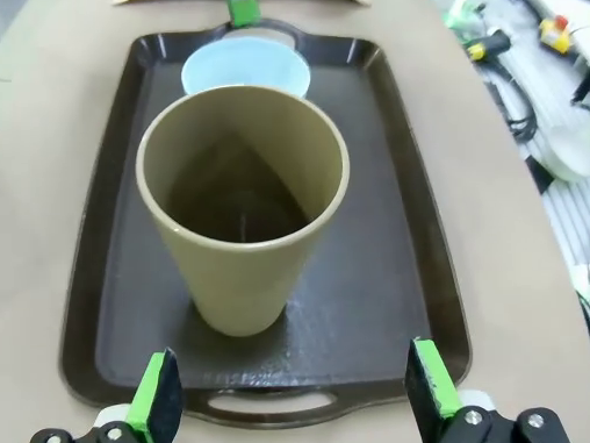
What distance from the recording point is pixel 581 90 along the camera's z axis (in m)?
0.622

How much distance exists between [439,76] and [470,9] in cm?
49.6

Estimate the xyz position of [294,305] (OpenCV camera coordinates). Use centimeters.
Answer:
(0.0, 6.2, 30.8)

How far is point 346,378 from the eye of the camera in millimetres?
283

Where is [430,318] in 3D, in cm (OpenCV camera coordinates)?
(10.7, 7.5, 31.4)

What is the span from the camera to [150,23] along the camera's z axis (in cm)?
48.3

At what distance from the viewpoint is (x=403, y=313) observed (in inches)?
12.44

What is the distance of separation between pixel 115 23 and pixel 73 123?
0.625 ft

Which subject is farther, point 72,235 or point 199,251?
point 72,235

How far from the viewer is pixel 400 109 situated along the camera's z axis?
0.404 metres

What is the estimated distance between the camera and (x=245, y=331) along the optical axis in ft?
0.903

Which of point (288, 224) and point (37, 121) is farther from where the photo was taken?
point (37, 121)

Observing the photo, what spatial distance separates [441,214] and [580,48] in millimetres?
864

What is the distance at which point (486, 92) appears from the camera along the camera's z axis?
0.490 meters

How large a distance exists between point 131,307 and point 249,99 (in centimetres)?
18.5

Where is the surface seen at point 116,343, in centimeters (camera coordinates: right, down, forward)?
(-12.7, 8.8, 27.5)

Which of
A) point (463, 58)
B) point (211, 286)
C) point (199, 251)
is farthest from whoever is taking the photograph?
point (463, 58)

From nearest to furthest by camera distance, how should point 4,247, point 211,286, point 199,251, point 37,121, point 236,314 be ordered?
point 199,251
point 211,286
point 236,314
point 4,247
point 37,121

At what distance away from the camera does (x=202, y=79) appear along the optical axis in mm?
350

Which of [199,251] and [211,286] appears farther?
[211,286]

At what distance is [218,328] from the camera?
0.276 meters

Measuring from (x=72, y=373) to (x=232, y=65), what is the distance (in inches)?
11.36

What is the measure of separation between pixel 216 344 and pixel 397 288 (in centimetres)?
14.7
